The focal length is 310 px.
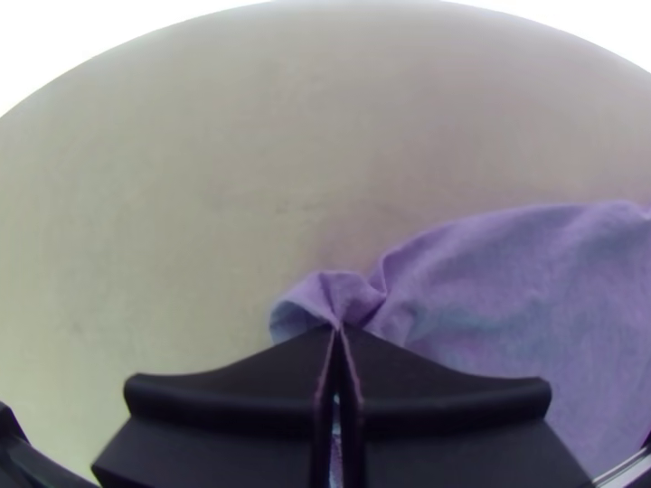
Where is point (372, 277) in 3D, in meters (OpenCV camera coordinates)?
(0.019, 0.014, 0.126)

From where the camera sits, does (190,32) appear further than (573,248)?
Yes

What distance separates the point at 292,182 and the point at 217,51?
0.097m

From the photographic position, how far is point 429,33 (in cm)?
14.7

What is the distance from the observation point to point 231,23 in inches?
5.93

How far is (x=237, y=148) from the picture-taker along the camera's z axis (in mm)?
138

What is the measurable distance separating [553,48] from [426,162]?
0.163 m

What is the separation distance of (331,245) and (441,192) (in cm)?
5.6

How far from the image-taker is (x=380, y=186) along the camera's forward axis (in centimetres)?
13.4

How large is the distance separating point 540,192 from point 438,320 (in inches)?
3.50

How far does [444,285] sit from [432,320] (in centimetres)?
1.5

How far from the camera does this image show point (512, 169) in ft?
0.443

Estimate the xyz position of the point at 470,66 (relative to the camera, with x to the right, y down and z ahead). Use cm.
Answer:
(8.2, -10.3, 14.4)

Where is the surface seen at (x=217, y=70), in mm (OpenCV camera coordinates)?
(-60, -95, 145)

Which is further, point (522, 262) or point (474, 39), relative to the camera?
point (474, 39)

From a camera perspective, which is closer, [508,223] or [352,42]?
[508,223]

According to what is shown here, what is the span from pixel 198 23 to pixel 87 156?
108 mm

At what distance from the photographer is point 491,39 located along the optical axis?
0.486 feet

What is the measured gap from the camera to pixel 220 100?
14.2 cm

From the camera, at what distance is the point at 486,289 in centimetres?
12.0

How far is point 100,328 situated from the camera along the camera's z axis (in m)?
0.128
